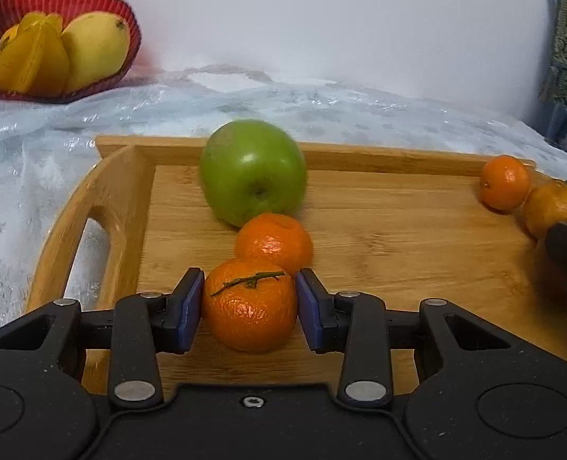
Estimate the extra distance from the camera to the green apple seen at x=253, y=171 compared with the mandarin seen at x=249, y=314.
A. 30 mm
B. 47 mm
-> B. 47 mm
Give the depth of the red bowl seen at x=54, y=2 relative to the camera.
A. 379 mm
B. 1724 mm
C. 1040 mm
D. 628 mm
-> A. 379 mm
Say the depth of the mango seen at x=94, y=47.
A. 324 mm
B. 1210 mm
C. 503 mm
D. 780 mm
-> A. 324 mm
